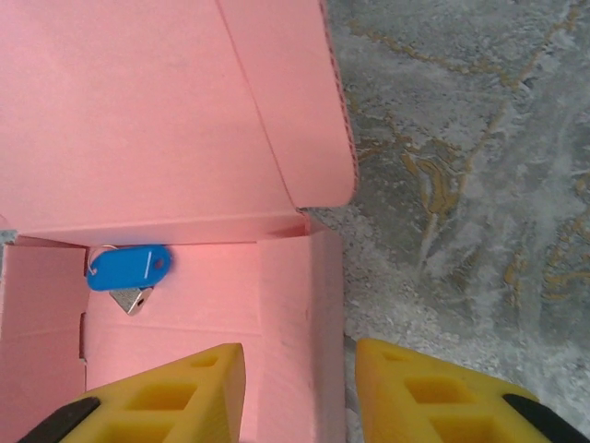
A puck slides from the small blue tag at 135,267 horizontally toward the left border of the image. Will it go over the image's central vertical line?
No.

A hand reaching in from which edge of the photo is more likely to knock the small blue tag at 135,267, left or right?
Left.

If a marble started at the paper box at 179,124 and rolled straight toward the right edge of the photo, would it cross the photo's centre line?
Yes.

